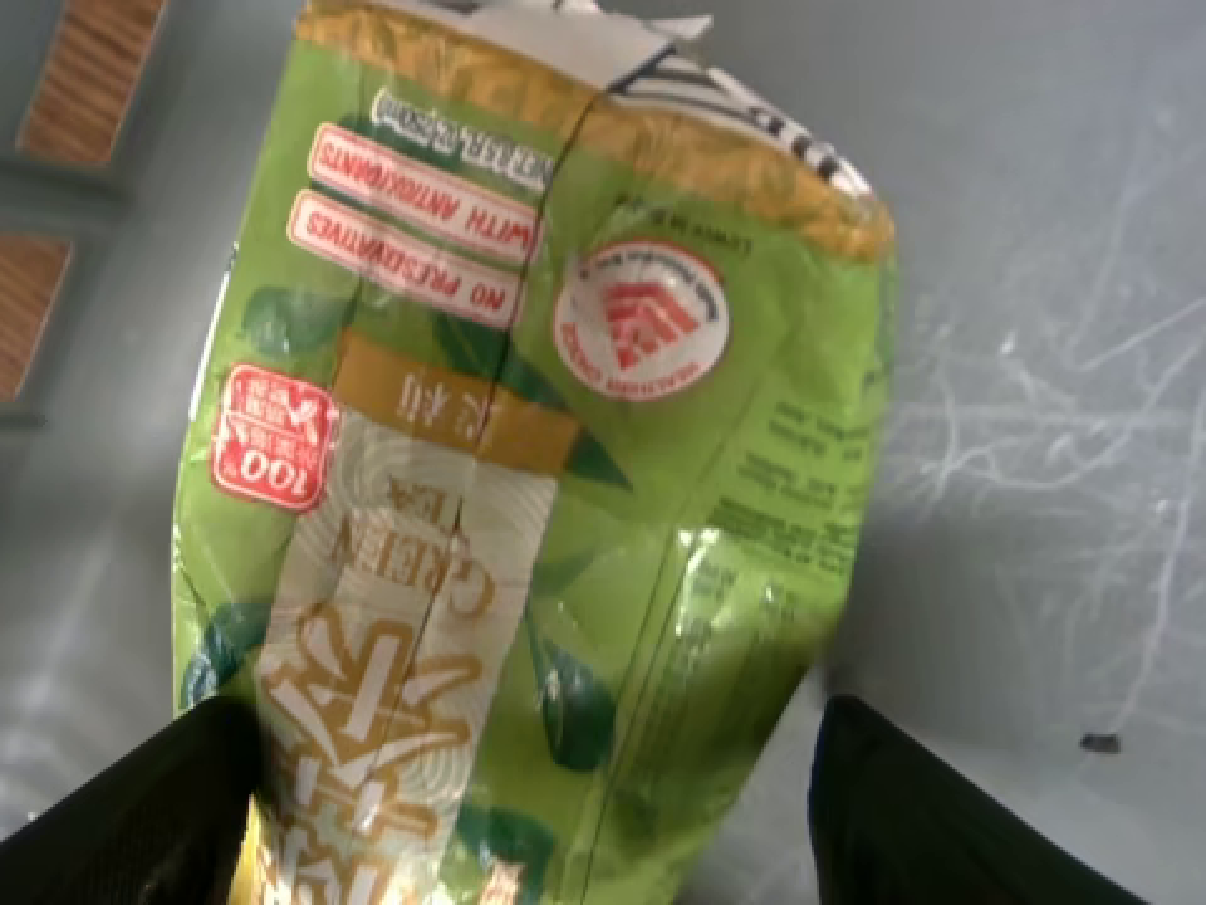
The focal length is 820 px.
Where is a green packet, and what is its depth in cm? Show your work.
Pixel: (526, 468)
Edge pixels: (192, 429), (860, 513)
Apparent span = sqrt((860 - 192)^2 + (513 - 429)^2) = 673 px
True span: about 6.8 cm
Distance = focal length * true span / apparent span = 820 * 6.8 / 673 = 8.3 cm
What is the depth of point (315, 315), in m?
0.077
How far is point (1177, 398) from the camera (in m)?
0.087
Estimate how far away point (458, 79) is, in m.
0.069
